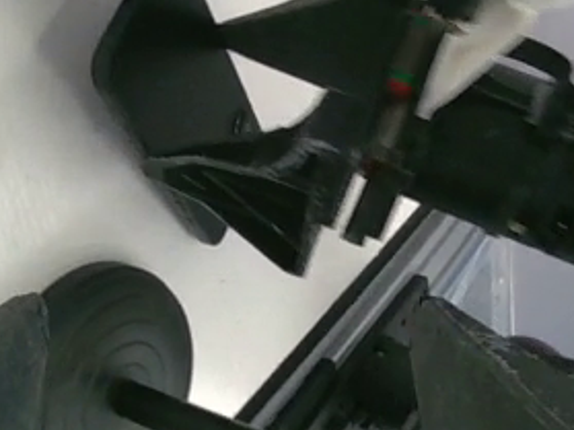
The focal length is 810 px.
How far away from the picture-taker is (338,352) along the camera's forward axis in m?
0.546

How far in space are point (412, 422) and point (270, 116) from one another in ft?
0.772

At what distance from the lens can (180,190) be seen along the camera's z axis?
341 millimetres

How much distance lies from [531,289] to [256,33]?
597 mm

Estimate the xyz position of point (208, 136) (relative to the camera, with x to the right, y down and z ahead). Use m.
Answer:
(-0.037, -0.037, 0.379)

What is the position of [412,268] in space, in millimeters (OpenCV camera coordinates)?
(98, 42, 642)

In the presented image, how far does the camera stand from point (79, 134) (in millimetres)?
328

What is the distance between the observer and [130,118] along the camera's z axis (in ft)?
1.086

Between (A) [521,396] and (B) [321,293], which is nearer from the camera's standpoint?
(A) [521,396]

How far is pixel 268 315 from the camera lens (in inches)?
18.68

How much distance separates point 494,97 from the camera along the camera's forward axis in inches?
10.68

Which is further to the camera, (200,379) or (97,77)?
(200,379)

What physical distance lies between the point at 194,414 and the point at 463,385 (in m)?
0.222

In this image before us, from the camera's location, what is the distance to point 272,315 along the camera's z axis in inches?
18.86

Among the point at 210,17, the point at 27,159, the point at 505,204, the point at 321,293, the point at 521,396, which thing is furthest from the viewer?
the point at 321,293

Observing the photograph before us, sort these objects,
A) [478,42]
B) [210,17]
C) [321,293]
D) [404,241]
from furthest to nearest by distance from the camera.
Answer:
[404,241] > [321,293] > [210,17] > [478,42]

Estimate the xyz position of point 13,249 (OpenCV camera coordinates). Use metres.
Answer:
(-0.106, 0.014, 0.308)

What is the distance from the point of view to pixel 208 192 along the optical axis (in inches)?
12.99

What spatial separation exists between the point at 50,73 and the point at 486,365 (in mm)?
247

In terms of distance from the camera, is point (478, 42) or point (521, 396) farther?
point (478, 42)

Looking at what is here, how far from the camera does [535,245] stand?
28.2cm

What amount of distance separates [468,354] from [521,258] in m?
0.766

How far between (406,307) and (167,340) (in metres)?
0.294
